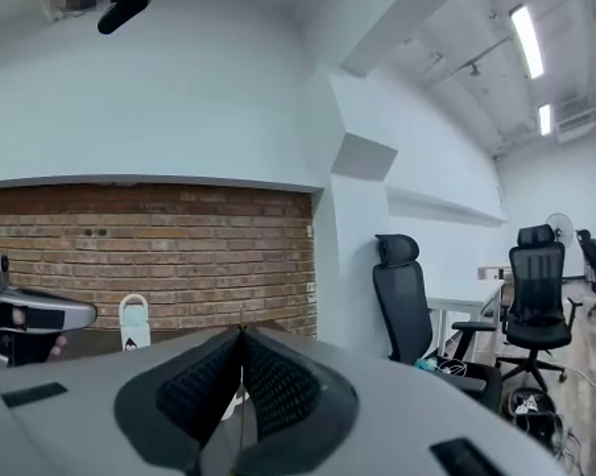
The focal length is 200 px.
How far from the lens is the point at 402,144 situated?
1462 mm

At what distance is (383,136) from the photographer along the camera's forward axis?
0.99 m

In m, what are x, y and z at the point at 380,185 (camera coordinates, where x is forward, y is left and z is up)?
(1.151, -0.488, 0.300)

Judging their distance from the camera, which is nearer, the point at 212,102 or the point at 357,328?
the point at 212,102

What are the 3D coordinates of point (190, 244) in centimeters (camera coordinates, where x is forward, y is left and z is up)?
(79.7, 47.3, -3.3)

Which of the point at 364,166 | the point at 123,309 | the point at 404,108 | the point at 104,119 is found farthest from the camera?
the point at 404,108

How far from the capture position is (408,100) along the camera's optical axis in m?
1.74

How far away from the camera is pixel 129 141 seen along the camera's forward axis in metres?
0.58

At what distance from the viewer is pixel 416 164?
4.956 feet

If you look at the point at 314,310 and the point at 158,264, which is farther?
the point at 314,310

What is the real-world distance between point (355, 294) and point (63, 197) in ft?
4.82

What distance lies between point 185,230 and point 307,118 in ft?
3.00

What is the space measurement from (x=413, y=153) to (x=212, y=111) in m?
1.54

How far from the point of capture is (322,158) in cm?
100.9

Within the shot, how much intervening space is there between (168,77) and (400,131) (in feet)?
5.50

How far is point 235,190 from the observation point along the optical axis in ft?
3.04

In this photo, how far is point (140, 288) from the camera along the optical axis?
666 mm

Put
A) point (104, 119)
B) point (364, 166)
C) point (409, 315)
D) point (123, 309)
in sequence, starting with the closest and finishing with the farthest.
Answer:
1. point (123, 309)
2. point (104, 119)
3. point (409, 315)
4. point (364, 166)

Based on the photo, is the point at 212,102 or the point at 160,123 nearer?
the point at 160,123

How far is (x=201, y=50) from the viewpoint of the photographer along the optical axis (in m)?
0.76

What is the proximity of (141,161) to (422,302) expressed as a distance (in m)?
1.50

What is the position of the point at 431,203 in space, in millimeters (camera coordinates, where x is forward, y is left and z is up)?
(1725, -1229, 293)

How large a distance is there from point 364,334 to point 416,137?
1.66m
